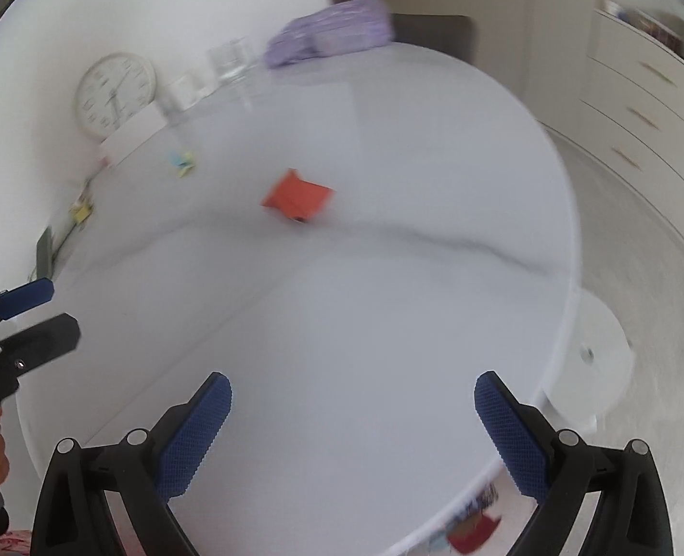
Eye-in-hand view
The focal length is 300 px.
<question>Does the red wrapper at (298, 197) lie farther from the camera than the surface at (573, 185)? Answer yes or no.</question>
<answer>No</answer>
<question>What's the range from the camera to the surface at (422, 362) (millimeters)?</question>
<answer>214 mm</answer>
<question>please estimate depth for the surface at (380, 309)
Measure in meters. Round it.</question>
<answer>0.24 m</answer>
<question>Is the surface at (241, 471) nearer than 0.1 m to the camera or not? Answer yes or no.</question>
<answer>No</answer>
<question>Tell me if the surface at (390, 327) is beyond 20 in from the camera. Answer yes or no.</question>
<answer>No</answer>
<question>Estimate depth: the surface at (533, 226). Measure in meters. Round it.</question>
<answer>0.25 m</answer>
